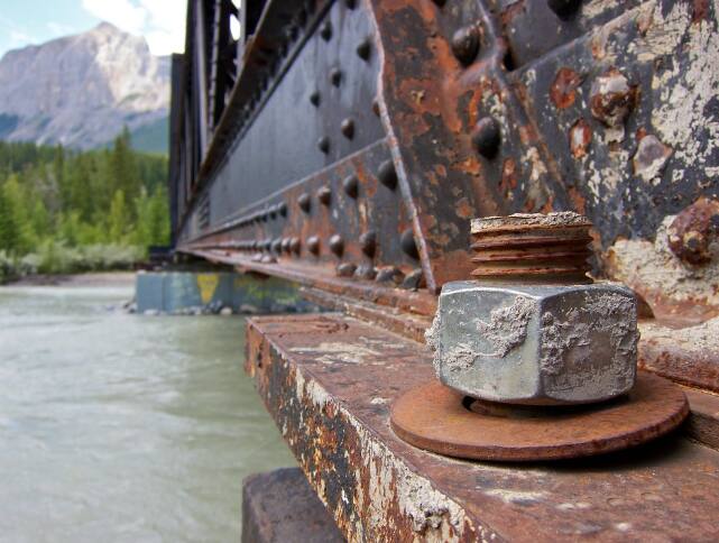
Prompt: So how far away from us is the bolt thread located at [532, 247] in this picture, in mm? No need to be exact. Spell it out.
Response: two hundred sixty-four millimetres

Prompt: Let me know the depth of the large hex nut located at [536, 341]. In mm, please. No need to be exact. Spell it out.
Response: two hundred fifty-nine millimetres

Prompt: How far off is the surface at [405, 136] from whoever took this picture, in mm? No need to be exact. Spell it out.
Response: three hundred fourteen millimetres

